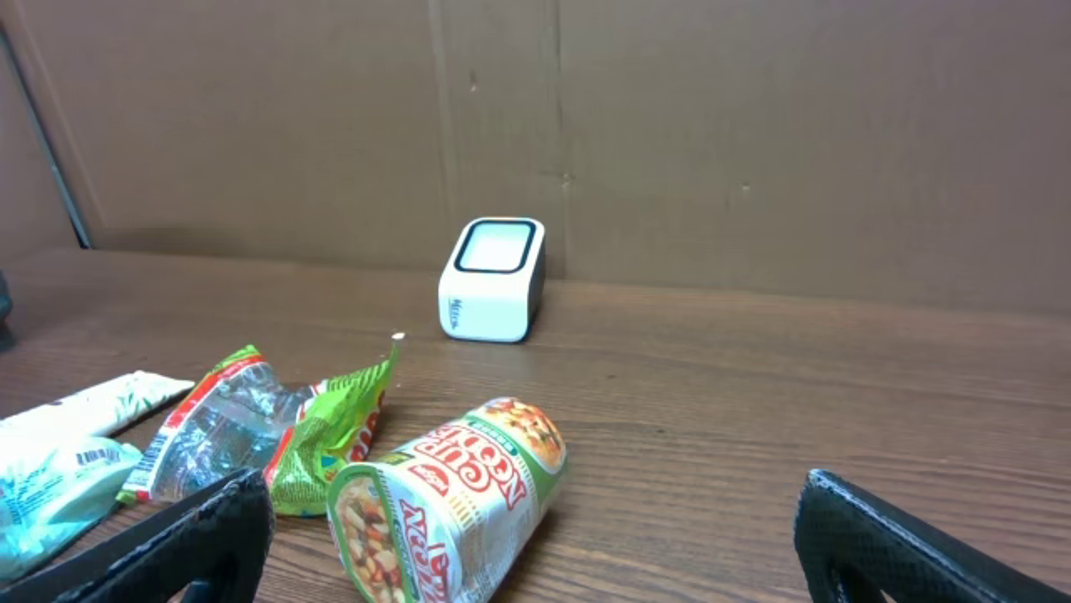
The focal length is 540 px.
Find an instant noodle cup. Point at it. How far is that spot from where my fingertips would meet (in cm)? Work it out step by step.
Where the fingertips would meet: at (529, 498), depth: about 9.5 cm
Instant noodle cup: at (437, 510), depth: about 23.1 cm
Forward = object depth - fingertip depth = 23.1 - 9.5 = 13.6 cm
Right of the fingertips: about -3.9 cm
Down from the fingertips: about 5.5 cm
Straight-line distance = sqrt(forward^2 + right^2 + down^2) = sqrt(13.6^2 + (-3.9)^2 + 5.5^2) = 15.2 cm
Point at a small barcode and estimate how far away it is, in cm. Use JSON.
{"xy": [102, 453], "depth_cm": 34.9}
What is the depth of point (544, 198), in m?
0.636
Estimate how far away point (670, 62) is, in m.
0.534
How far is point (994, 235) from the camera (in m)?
0.510
